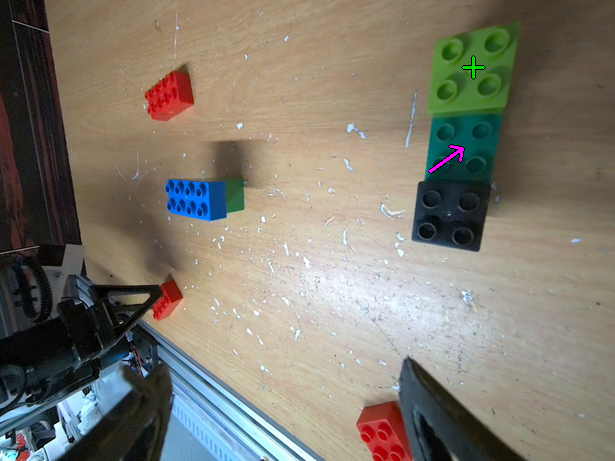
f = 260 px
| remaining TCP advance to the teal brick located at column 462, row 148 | 8 cm |
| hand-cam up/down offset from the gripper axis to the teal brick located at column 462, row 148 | Up by 6 cm |
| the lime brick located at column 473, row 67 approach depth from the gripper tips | 7 cm |
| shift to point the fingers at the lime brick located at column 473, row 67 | Right by 9 cm / up by 10 cm |
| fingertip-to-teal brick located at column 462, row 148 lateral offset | Right by 10 cm |
